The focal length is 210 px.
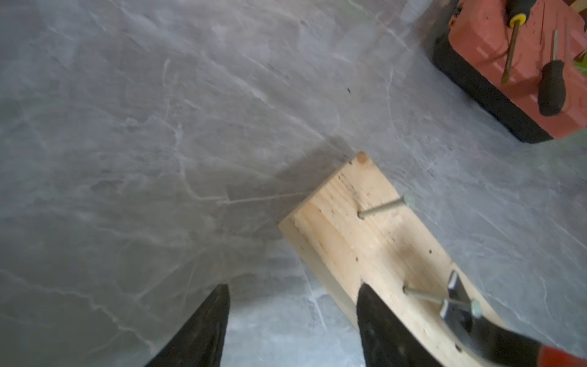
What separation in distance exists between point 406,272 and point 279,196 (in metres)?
0.104

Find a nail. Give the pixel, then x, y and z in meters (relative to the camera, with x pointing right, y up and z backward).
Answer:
(434,298), at (0.080, -0.061, -0.115)

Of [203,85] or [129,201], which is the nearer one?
[129,201]

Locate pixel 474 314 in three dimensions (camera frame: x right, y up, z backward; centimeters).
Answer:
(9.3, -6.3, -10.5)

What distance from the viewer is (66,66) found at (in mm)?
154

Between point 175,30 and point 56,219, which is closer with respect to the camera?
point 56,219

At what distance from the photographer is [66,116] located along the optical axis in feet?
0.473

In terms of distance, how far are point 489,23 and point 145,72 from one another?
0.368 m

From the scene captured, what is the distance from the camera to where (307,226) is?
0.129 metres

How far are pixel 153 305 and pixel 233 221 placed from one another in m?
0.067

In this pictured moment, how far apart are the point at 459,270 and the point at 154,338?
209 mm

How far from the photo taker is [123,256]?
131 millimetres

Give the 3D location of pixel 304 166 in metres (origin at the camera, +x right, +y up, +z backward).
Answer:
(0.011, 0.012, -0.185)

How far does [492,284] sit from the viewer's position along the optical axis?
8.11 inches

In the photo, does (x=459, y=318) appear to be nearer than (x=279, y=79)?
Yes

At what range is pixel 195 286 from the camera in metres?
0.137

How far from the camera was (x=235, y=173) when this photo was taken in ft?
0.545

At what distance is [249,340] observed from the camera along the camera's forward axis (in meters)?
0.137
